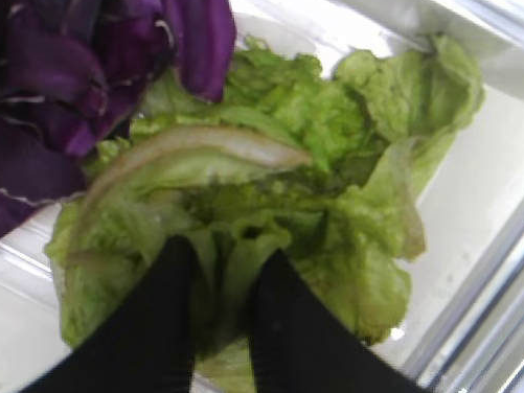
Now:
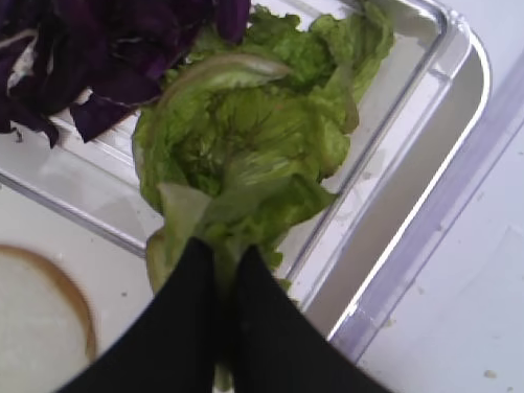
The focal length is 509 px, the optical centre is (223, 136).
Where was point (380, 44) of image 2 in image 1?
[463, 110]
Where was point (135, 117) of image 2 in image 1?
[56, 209]
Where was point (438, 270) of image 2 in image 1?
out of view
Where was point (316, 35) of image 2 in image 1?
[346, 85]
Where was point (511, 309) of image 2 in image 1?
out of view
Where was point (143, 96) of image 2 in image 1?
[59, 190]
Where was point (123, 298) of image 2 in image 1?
out of view
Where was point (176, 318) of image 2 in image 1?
on the gripper
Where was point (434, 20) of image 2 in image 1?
out of view
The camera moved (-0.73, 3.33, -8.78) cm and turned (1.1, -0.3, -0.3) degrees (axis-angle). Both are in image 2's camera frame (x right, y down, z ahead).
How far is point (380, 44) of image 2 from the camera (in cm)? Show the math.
In image 1: (463, 110)
Lens distortion: small
Without the rotation = (463, 110) rotated by (-1.1, 0.3, 0.3) degrees = (466, 121)
Shift in x = 466 - 380 = 86 px
Pixels from centre = 466 - 223 = 243 px
Depth = (focal length * move right - pixels from centre * move ahead) / shift = (509 * (-0.73) - 243 * (-8.78)) / 86 = (-371.57 - (-2133.54)) / 86 = 1761.97 / 86 = 20.5 cm
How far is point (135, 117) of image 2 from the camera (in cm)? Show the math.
In image 1: (56, 209)
Lens distortion: small
Without the rotation = (56, 209) rotated by (-1.1, 0.3, 0.3) degrees = (58, 218)
Shift in y = 218 - 117 = 101 px
Pixels from centre = 218 - 136 = 82 px
Depth = (focal length * move down - pixels from centre * move ahead) / shift = (509 * 3.33 - 82 * (-8.78)) / 101 = (1694.97 - (-719.96)) / 101 = 2414.93 / 101 = 23.9 cm
